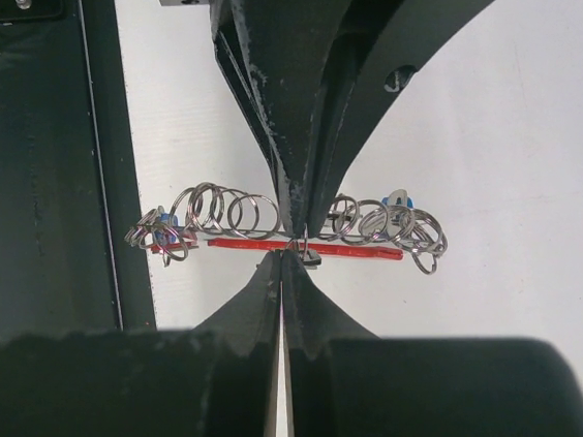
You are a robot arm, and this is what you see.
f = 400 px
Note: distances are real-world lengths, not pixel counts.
Now find how far the point at <97, 186> is from the point at <542, 149>.
roughly 19.6 inches
Is the point at <490, 59> located more distant from the camera compared to the point at <50, 260>?
yes
What's the depth of the point at <542, 149> in this frame?
roughly 18.8 inches
how far is it the point at <14, 62> to the point at <490, 59>
roughly 20.3 inches
Give me the range from the camera to the point at <14, 62>.
roughly 15.2 inches
